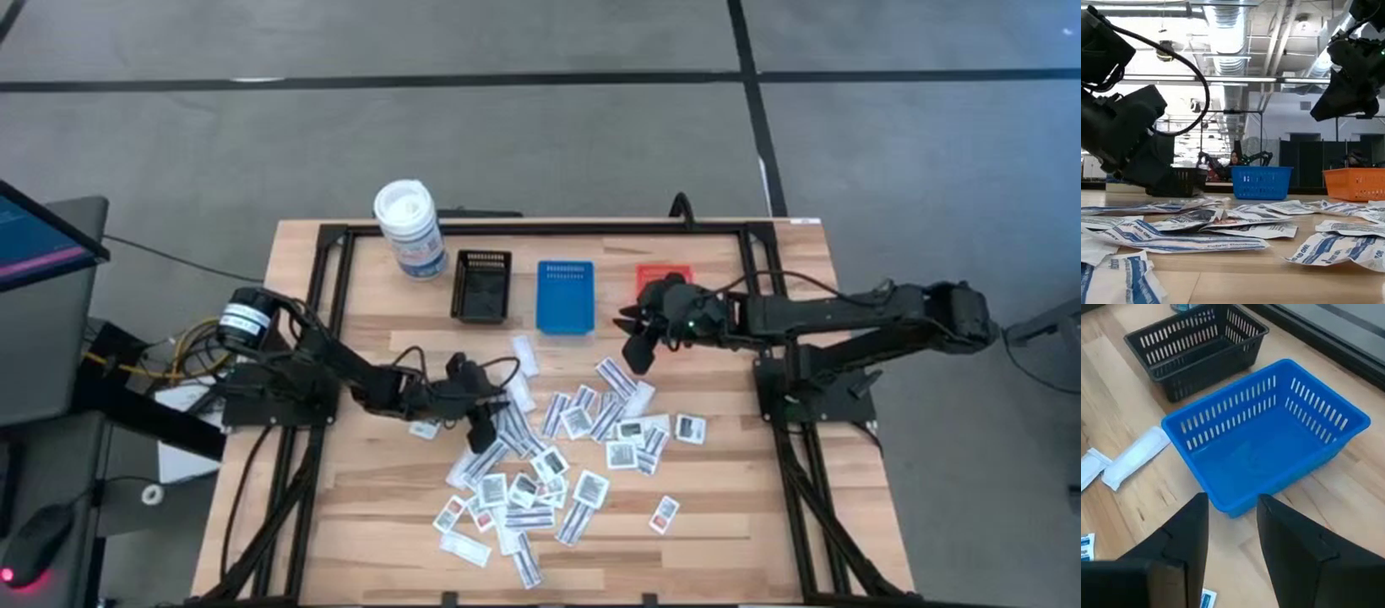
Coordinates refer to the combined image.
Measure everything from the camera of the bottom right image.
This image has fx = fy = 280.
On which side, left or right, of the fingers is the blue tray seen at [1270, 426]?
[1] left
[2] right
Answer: 2
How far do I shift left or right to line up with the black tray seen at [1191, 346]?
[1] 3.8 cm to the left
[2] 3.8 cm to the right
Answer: 1
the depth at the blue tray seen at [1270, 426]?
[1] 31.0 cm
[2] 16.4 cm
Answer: 1
